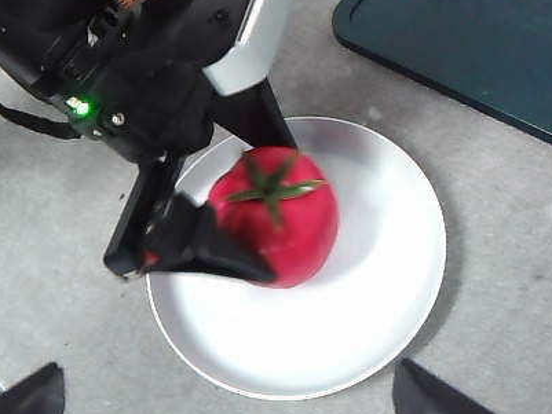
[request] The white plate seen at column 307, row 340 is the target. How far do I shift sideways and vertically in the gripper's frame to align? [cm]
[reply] Shift 5 cm right and 12 cm down.
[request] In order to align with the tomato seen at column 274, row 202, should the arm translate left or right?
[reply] right
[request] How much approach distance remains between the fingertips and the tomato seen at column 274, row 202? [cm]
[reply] About 21 cm, forward only.
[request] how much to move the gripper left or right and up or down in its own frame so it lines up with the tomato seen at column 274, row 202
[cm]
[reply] It's 2 cm right and 3 cm down.
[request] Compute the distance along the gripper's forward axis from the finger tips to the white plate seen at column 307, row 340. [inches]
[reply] Approximately 8 in.
